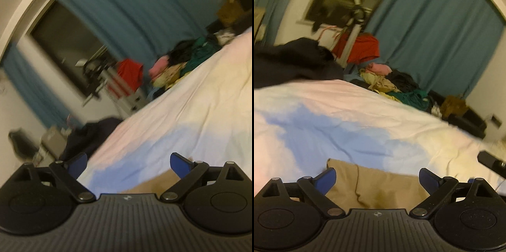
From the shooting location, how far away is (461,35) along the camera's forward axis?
1.264 metres

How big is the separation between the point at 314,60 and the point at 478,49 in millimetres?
2003

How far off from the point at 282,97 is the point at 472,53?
6.711 ft

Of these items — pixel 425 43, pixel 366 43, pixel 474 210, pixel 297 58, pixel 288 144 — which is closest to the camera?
pixel 474 210

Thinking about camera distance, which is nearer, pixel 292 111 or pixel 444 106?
pixel 292 111

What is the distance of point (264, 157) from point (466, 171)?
60.1 cm

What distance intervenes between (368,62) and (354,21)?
535 mm

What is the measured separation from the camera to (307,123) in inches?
11.13

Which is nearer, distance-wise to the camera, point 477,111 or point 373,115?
point 373,115

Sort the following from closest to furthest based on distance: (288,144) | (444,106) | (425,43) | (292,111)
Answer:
(288,144)
(292,111)
(425,43)
(444,106)

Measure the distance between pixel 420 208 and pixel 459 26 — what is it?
1933mm

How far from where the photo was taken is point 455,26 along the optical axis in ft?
3.998

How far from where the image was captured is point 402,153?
34.9 cm

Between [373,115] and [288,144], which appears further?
[373,115]

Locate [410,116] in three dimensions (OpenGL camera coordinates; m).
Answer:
(0.121, 0.040, -0.567)

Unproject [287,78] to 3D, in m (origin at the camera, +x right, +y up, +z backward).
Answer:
(-0.263, 0.141, -0.334)

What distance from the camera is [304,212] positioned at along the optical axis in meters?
0.051

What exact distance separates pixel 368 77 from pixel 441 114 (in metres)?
0.893

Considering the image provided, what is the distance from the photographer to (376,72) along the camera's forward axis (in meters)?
1.244

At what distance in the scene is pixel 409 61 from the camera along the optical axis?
1433 millimetres

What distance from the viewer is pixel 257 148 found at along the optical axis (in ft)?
0.561

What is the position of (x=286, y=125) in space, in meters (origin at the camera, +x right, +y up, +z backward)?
(-0.187, 0.004, -0.245)

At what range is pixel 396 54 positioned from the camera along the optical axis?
4.460 ft
